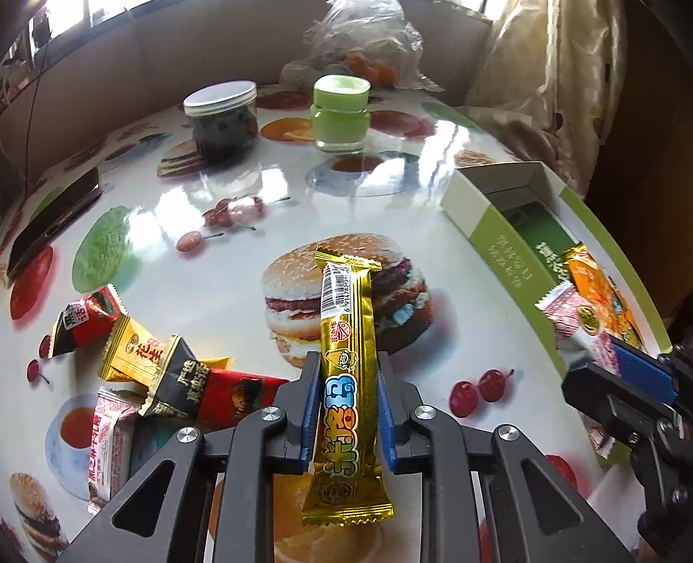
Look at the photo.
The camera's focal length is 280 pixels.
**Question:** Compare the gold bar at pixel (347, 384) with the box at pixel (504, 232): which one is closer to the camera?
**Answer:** The gold bar.

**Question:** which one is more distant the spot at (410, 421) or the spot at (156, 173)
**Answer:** The spot at (156, 173).

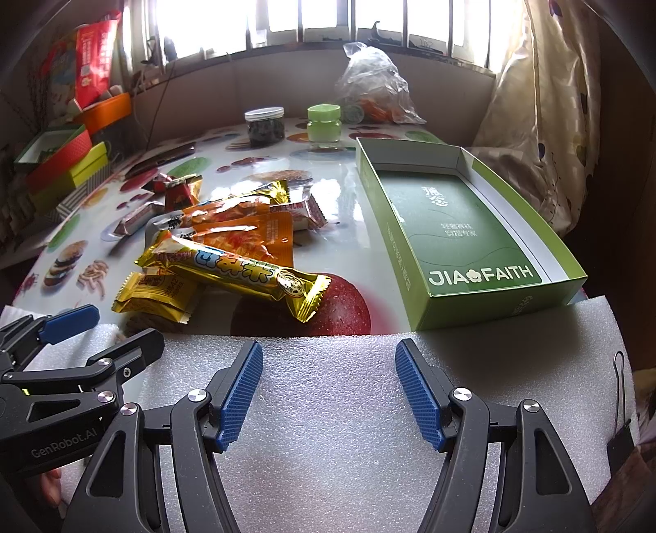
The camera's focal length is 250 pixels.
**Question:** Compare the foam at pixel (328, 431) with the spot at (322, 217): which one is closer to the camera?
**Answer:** The foam at pixel (328, 431).

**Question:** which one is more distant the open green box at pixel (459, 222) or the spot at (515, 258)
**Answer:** The open green box at pixel (459, 222).

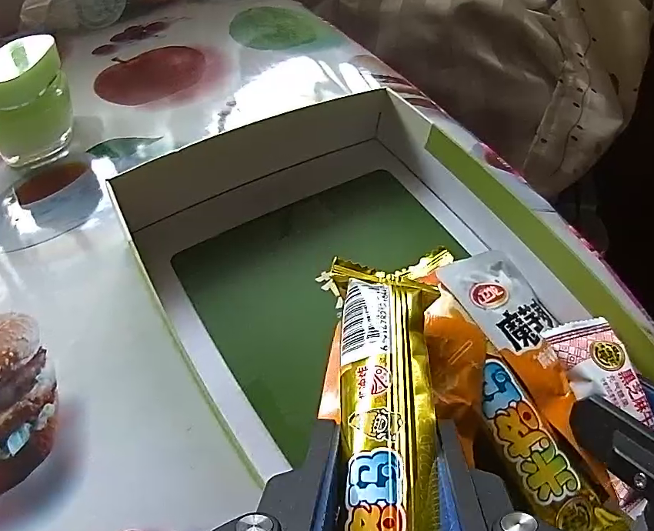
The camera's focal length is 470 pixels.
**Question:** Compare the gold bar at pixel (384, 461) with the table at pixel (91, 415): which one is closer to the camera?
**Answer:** The gold bar.

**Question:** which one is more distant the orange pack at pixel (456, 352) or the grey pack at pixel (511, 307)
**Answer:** The grey pack.

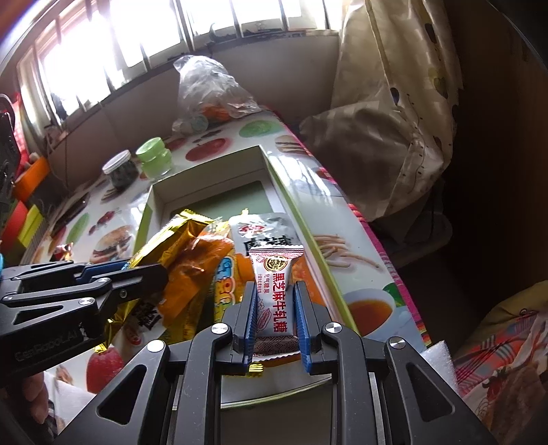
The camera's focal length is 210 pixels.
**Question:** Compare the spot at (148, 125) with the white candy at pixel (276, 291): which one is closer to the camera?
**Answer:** The white candy at pixel (276, 291).

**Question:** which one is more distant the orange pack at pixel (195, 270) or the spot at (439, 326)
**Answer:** The spot at (439, 326).

